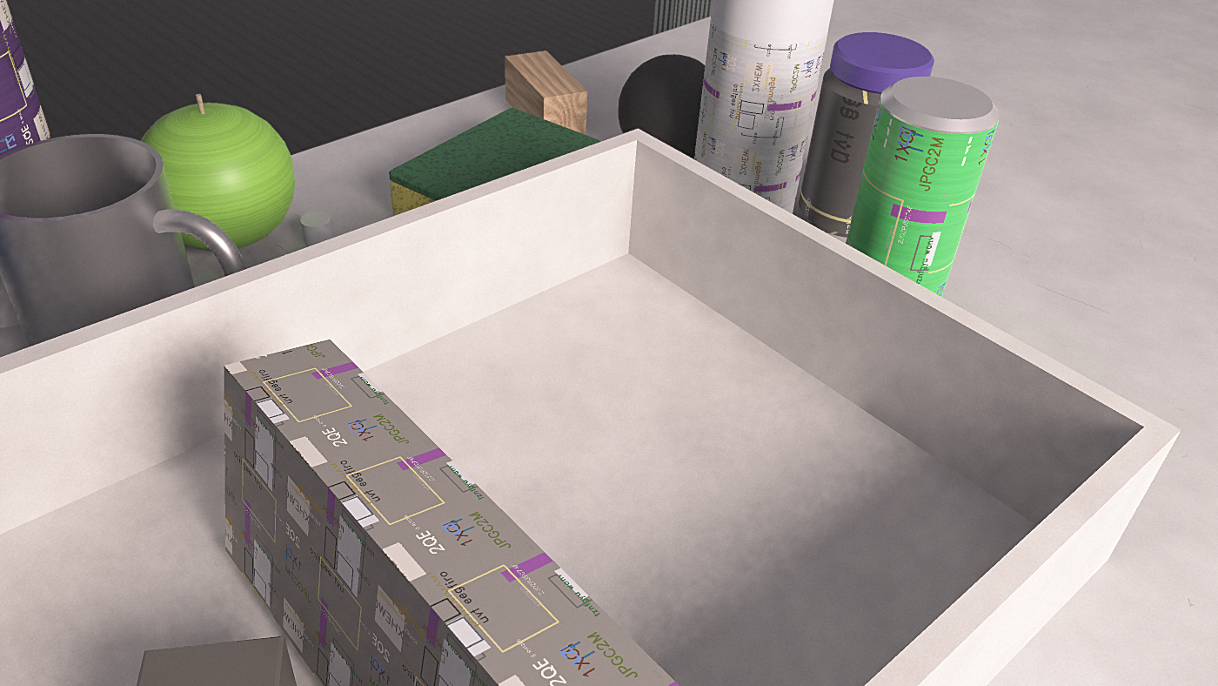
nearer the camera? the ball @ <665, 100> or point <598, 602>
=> Point <598, 602>.
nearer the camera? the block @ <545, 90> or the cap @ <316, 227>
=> The cap.
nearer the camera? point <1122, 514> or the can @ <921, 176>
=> Point <1122, 514>.
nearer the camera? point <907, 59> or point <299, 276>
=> Point <299, 276>.
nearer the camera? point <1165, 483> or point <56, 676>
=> Point <56, 676>.
